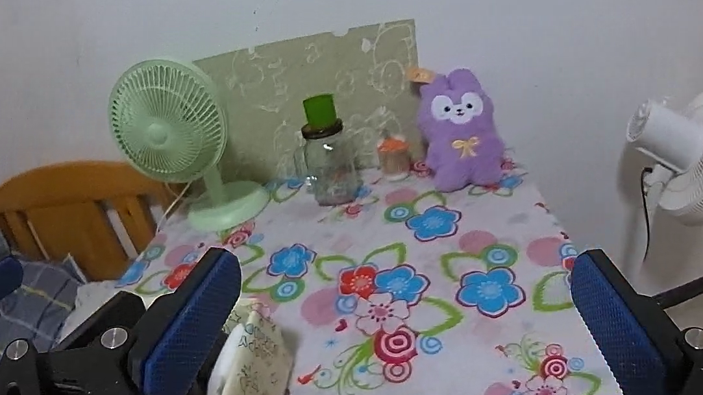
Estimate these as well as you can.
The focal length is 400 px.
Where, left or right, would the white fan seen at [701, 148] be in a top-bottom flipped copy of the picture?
right
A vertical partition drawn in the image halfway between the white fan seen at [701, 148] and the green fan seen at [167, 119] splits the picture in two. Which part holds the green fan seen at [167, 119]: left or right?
left
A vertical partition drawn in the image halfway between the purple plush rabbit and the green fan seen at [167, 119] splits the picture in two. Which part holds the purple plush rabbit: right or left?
right
